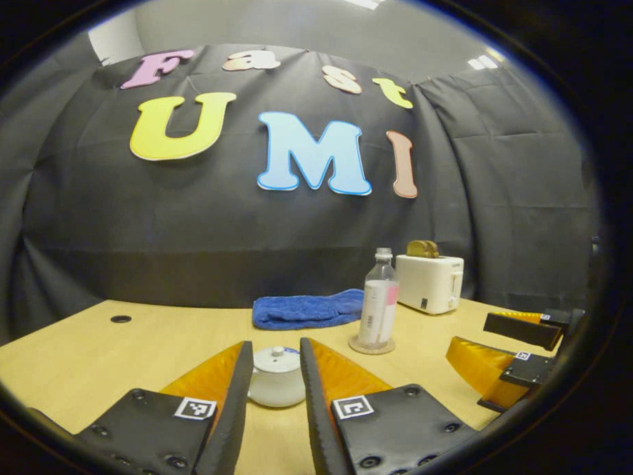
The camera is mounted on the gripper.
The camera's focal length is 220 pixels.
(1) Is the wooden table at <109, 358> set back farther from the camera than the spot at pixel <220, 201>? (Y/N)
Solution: N
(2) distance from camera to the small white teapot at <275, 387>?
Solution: Looks like 0.203 m.
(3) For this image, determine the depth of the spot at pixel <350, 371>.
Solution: Roughly 0.092 m.
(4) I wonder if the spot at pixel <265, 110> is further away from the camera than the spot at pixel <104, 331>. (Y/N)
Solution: Y
